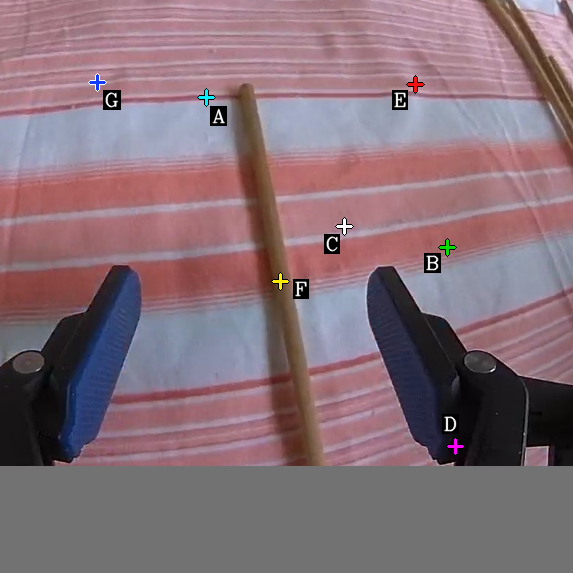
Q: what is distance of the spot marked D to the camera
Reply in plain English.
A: The distance between the lens and the spot marked D is 0.071 metres.
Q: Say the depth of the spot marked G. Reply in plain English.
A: The estimated depth of the spot marked G from the camera is 0.160 metres.
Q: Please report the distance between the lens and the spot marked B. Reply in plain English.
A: The spot marked B sits 0.174 metres from the camera.
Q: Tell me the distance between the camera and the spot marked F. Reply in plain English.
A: In camera coordinates, the spot marked F has a depth of 0.152 metres.
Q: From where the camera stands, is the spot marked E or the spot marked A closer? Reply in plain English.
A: Looking at the spot marked E and the spot marked A, what sits nearer the lens is the spot marked A.
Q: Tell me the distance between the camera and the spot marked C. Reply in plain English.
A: The distance between the lens and the spot marked C is 0.166 metres.
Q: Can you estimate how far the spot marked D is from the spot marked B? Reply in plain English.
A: From the spot marked B to the spot marked D it is 0.114 metres.
